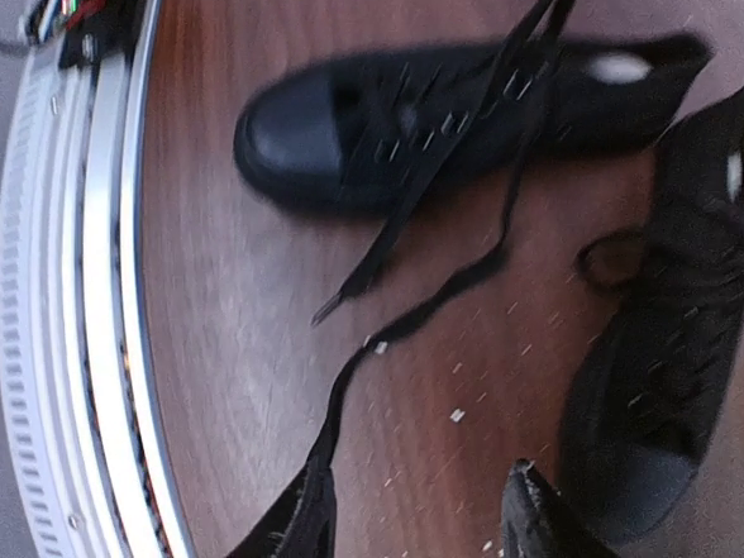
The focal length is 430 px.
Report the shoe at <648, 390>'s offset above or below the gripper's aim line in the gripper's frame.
34 mm down
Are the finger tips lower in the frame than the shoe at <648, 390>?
yes
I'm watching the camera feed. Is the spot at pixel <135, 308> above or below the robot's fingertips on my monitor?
above
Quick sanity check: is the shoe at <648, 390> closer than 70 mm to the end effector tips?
no
